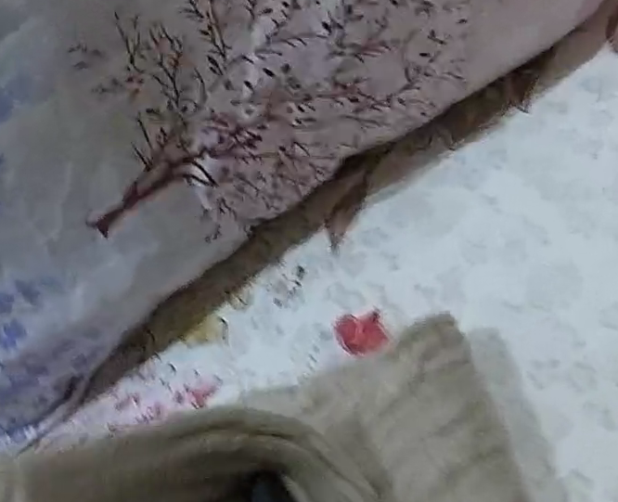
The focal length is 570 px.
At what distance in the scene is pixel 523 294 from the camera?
149 millimetres

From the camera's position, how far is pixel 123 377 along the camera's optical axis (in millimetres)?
220

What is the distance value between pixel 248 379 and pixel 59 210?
83 millimetres

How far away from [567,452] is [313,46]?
12.3cm

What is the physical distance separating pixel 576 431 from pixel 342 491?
0.06m

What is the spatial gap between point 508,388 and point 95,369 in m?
0.16

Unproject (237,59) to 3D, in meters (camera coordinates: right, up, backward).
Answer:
(-0.018, 0.055, -0.157)

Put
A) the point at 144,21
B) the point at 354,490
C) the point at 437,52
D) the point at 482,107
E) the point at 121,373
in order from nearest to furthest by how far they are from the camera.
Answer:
the point at 354,490 < the point at 144,21 < the point at 437,52 < the point at 482,107 < the point at 121,373

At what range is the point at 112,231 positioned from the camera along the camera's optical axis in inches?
7.07

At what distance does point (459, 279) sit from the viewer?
0.16 metres

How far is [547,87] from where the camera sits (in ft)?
0.60

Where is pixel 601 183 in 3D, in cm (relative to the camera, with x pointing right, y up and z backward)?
(8.8, 2.3, -15.3)

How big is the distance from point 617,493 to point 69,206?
173mm

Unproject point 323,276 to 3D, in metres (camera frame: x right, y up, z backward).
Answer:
(0.005, -0.009, -0.192)

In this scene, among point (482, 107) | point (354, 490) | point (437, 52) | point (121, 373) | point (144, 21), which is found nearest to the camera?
point (354, 490)

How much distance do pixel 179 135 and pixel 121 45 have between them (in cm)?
3.4

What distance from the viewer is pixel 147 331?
0.755ft

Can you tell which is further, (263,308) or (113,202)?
(263,308)

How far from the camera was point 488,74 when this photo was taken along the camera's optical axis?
17.9 centimetres

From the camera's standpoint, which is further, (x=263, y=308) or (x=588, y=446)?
(x=263, y=308)

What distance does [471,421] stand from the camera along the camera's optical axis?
0.12m

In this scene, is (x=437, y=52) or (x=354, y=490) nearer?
(x=354, y=490)

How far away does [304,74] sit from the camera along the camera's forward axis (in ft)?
0.53
